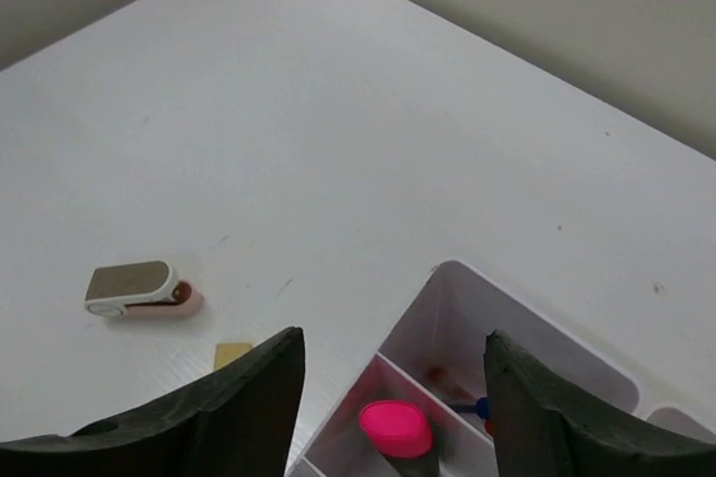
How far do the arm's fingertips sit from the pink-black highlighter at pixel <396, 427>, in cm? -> approx. 5.8 centimetres
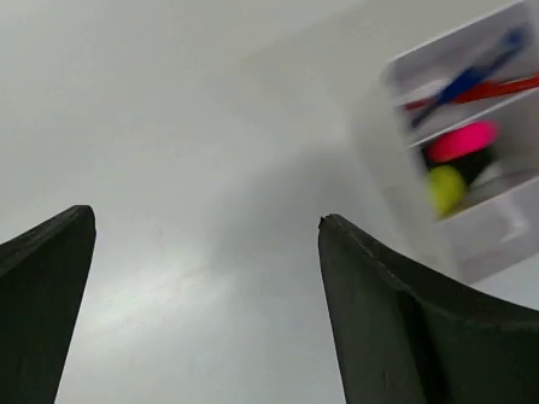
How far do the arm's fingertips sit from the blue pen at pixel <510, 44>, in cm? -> approx. 22.8 centimetres
